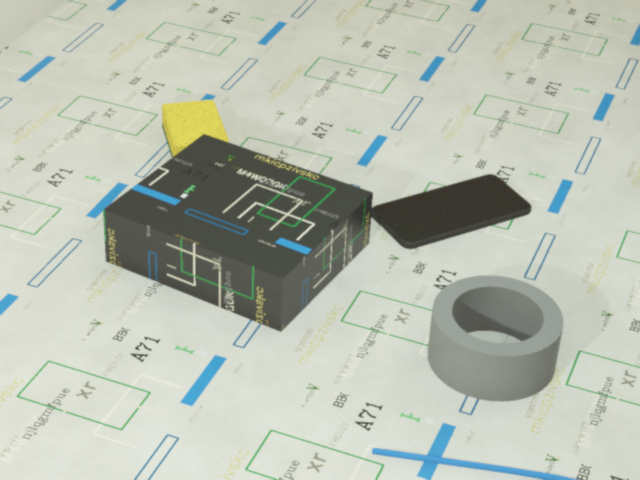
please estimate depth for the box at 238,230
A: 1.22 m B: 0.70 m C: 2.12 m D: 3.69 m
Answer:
A
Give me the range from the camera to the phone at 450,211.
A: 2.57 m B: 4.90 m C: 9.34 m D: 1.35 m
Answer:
D
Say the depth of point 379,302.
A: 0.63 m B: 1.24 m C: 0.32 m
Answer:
B
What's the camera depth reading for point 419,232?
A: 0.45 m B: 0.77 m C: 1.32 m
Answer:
C
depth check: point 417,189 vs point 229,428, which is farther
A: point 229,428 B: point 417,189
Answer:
B
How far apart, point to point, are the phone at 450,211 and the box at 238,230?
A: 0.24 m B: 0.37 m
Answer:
A
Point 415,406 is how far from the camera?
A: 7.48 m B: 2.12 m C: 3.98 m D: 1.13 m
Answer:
D
